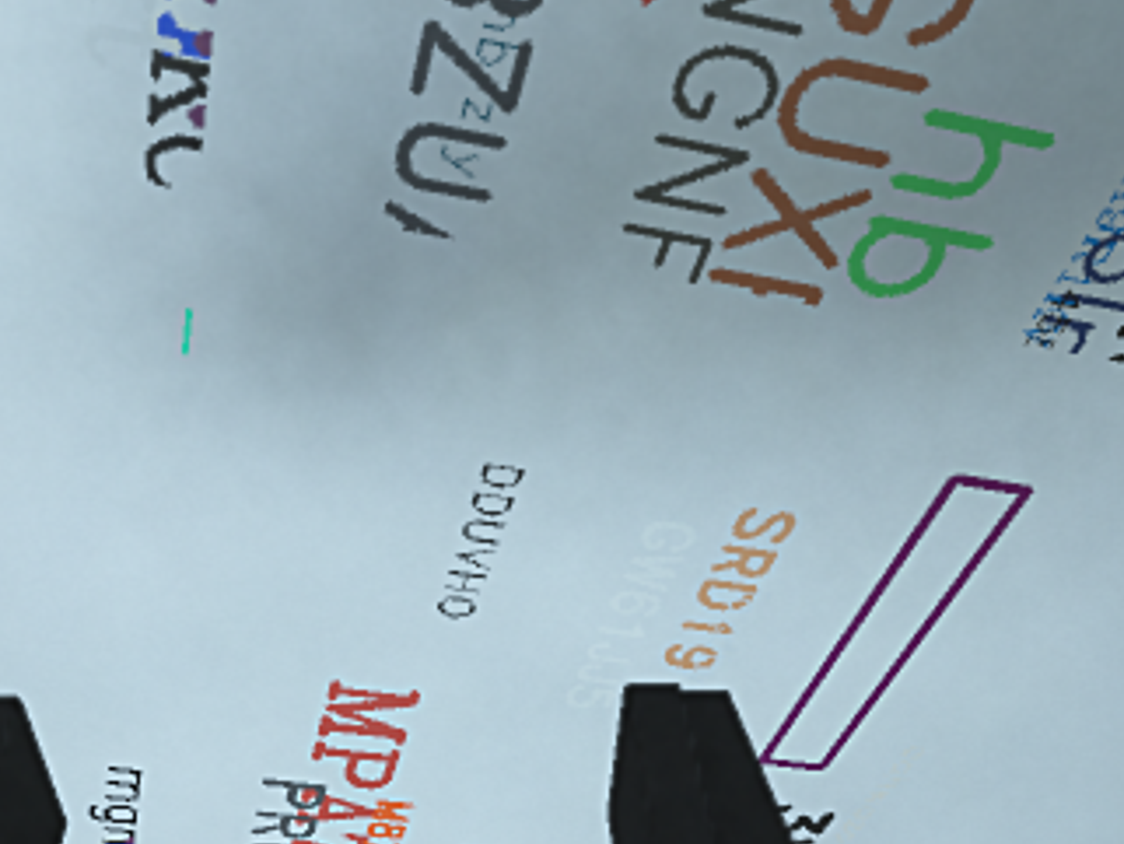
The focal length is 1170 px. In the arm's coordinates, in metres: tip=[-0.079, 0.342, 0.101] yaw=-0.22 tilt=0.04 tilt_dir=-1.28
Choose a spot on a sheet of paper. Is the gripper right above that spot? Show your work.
Sheet of paper: at (376, 274)
Going straight down, the gripper lands at: (342, 416)
Gap right in the picture ≈ 0.005 m
Gap up in the picture ≈ 0.020 m
Picture right, in the arm's axes = (cos(yaw), sin(yaw)) = (cos(-0.22), sin(-0.22)) = (0.976, -0.218)
Picture up, in the arm's axes = (-sin(yaw), cos(yaw)) = (0.218, 0.976)
Move = gap right × picture right + gap up × picture up = 0.005 × (0.976, -0.218) + 0.020 × (0.218, 0.976) = (0.009, 0.018) m
Target = tip + move = (-0.079, 0.342) + (0.009, 0.018) = (-0.070, 0.360) m
Length of the move = √(0.009² + 0.018²) = 0.02012 m
Lined up (within 0.02 m)? 0.02012 ≥ 0.02, so no
